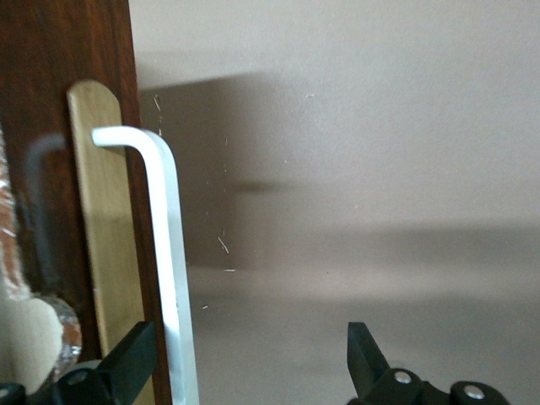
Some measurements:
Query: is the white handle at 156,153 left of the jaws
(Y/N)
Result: Y
